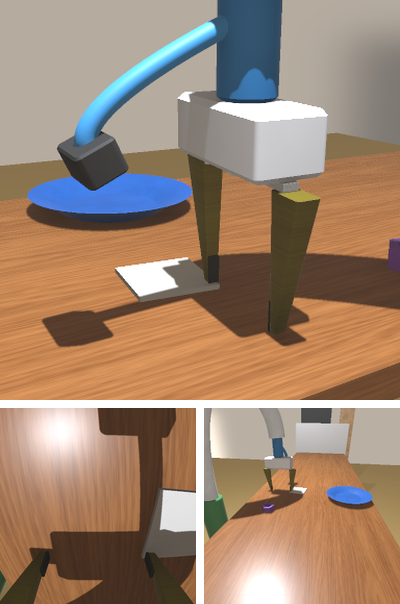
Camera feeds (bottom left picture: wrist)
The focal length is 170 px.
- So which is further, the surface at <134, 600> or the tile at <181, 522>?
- the surface at <134, 600>
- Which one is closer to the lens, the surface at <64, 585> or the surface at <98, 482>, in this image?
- the surface at <98, 482>
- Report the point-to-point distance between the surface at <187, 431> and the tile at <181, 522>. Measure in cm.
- about 7.3 cm
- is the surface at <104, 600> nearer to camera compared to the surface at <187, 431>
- nope
